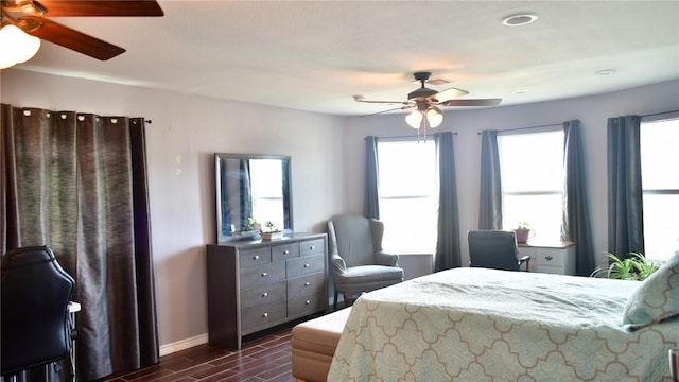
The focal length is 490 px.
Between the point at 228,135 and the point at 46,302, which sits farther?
the point at 228,135

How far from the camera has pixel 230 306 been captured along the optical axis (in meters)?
4.45

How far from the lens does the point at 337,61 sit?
352cm

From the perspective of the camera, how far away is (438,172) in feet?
19.6

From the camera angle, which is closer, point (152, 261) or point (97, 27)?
point (97, 27)

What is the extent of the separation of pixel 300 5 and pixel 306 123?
3395 mm

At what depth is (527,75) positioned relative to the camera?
4191mm

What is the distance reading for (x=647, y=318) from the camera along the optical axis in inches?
86.1

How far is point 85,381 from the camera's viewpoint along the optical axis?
145 inches

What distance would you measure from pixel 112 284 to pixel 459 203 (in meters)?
3.94

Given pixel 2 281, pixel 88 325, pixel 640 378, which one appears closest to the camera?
pixel 640 378

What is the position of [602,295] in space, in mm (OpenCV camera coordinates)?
(1522, 606, 2844)

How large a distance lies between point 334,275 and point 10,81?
3425 mm

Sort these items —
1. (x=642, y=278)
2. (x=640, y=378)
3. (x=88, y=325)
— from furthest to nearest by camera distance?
(x=642, y=278), (x=88, y=325), (x=640, y=378)

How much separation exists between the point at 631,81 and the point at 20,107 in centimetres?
512

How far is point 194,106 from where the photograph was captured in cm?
466

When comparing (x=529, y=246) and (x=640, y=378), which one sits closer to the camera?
(x=640, y=378)

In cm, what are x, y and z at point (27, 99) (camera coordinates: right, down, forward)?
(-227, -67, 356)

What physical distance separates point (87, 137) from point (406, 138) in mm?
3694

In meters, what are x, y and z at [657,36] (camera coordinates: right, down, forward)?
(2.06, -1.00, 3.19)

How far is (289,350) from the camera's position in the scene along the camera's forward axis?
4.32 m

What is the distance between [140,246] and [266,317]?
1368mm

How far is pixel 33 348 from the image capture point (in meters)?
2.75
